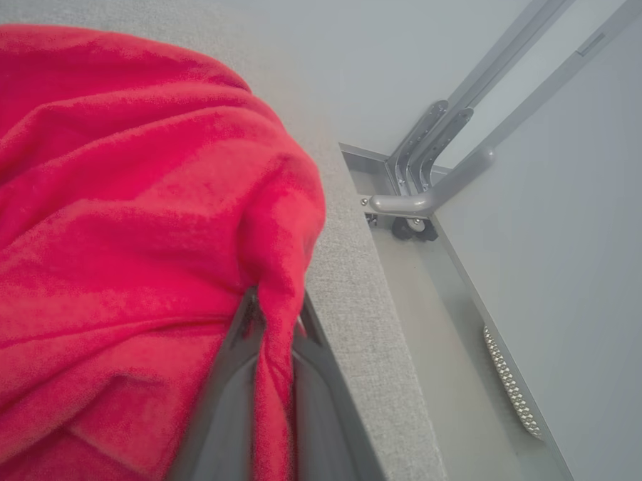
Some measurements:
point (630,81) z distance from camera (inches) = 20.1
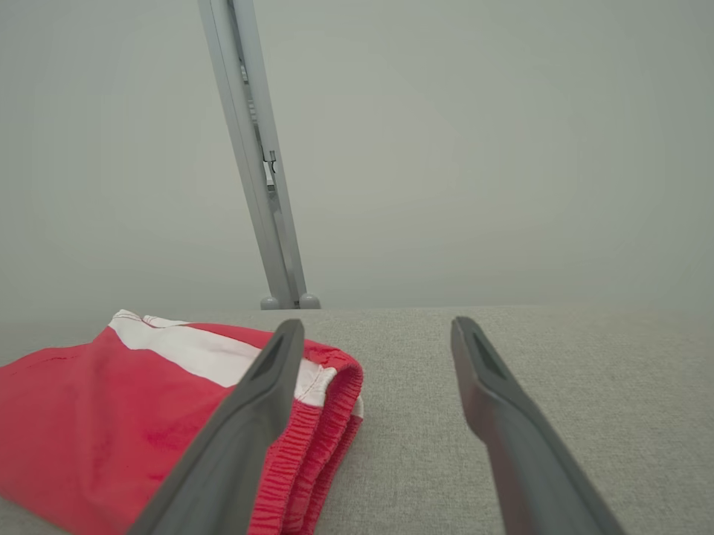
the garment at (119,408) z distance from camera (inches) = 9.2
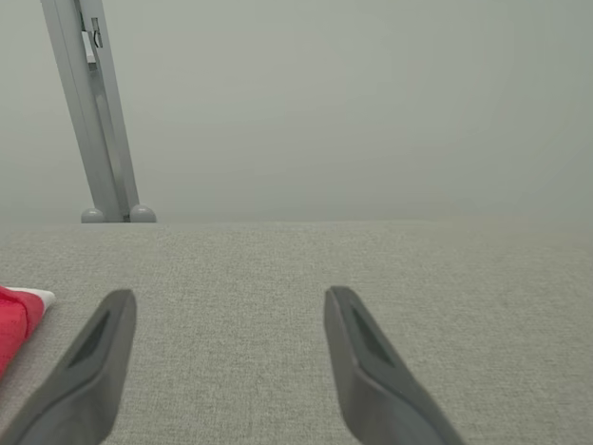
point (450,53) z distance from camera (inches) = 23.6
